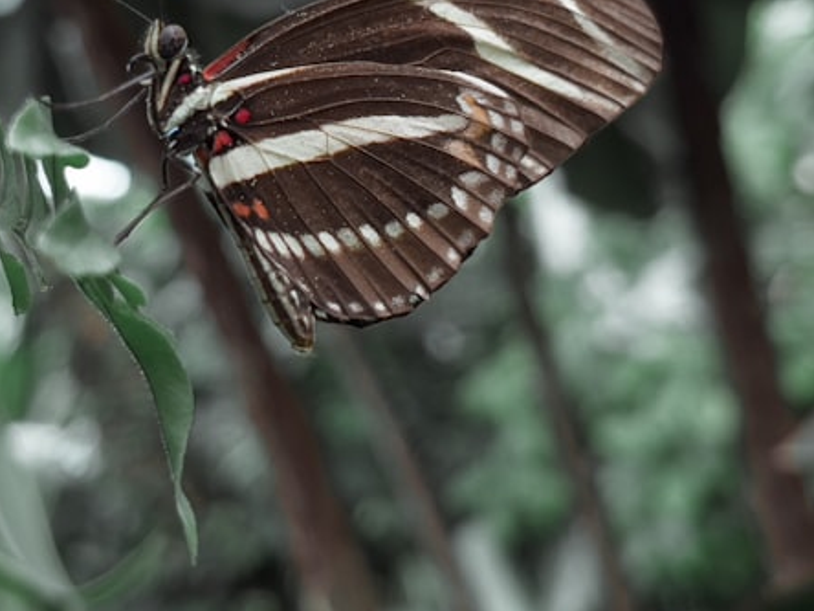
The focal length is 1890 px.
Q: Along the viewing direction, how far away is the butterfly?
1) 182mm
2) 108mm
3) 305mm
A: 1
